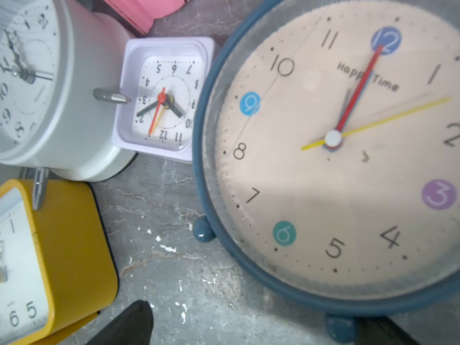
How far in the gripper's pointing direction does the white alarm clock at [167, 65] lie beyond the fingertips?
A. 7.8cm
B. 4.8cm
A
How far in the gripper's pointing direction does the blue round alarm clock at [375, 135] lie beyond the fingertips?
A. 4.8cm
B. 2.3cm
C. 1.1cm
B
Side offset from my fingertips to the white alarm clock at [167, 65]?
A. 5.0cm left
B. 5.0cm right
A
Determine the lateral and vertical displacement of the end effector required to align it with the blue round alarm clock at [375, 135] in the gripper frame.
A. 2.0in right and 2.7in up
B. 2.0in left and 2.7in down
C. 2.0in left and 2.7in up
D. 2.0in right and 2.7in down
A
